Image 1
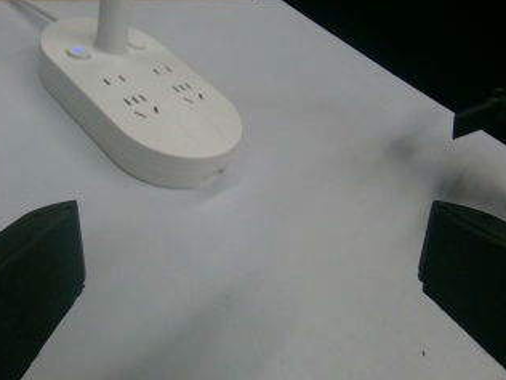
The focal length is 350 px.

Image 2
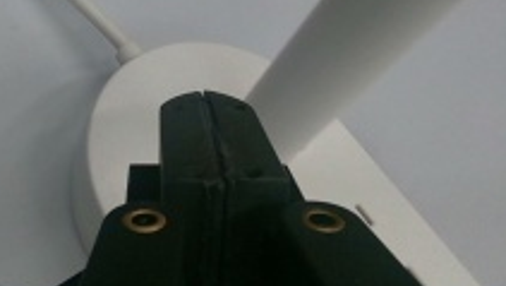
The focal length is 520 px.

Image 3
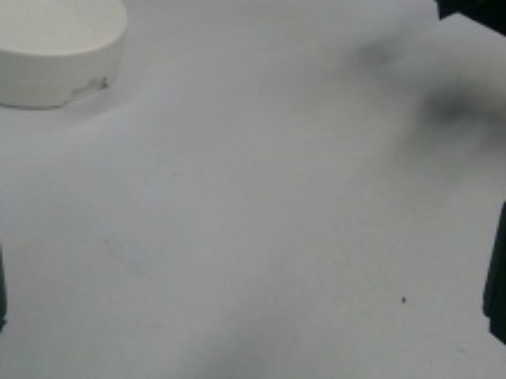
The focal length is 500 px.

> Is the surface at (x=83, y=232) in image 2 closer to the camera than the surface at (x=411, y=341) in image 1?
Yes
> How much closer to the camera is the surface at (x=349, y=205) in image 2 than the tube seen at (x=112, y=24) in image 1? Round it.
2 inches
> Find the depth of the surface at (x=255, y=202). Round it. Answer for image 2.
3 inches
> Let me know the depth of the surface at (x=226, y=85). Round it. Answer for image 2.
7 inches
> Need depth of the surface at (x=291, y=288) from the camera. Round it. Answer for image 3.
8 inches
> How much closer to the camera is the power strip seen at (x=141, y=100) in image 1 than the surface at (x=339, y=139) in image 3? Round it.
3 inches
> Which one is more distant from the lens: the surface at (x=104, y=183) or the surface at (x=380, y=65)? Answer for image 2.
The surface at (x=104, y=183)
